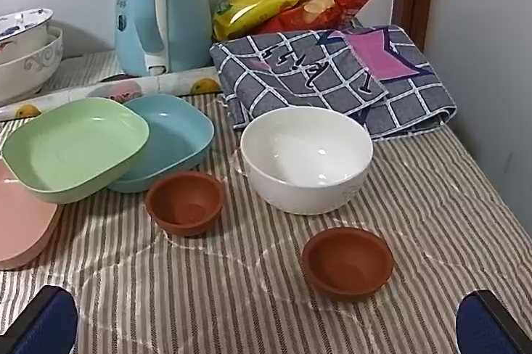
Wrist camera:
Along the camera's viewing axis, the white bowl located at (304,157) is 45.3 centimetres out.
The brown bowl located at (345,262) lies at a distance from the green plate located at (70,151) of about 30.0 centimetres.
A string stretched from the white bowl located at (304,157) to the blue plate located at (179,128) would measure 15.4 centimetres.
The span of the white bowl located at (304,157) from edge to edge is 11.8 centimetres.
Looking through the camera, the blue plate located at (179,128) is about 51.0 centimetres away.
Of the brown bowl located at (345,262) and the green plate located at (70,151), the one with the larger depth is the green plate.
